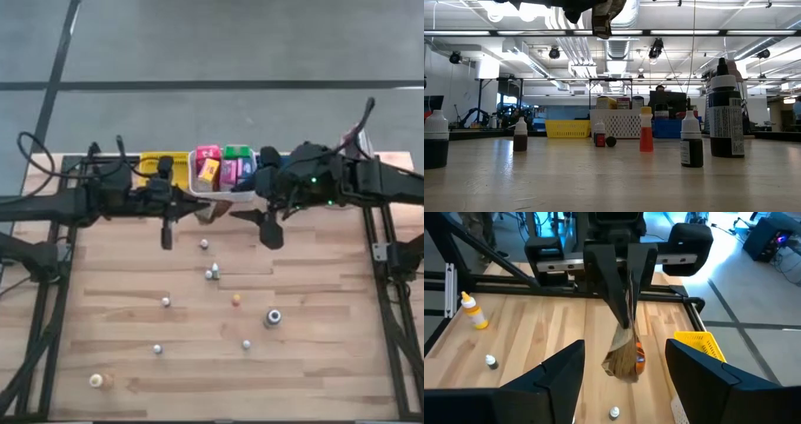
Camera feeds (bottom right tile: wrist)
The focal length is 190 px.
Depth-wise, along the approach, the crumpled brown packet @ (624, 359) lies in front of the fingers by 0.03 metres.
